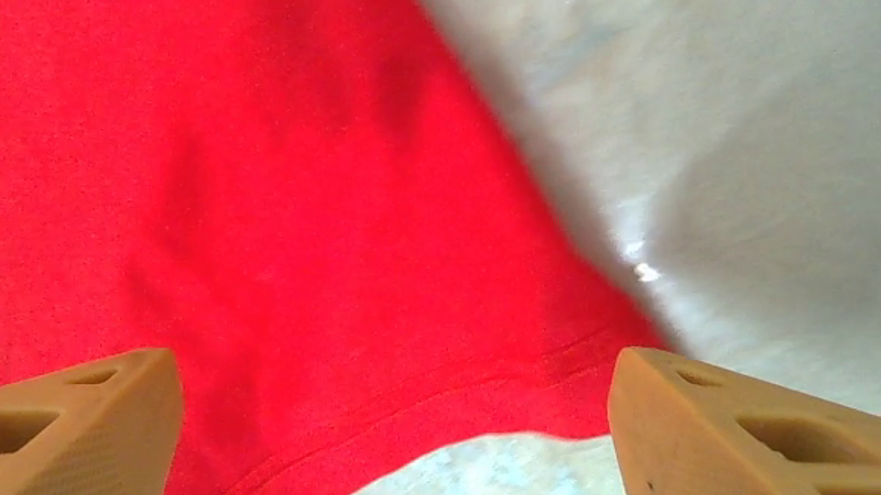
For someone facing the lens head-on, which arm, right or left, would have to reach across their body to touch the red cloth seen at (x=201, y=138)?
left
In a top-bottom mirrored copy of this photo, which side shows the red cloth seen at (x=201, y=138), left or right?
left
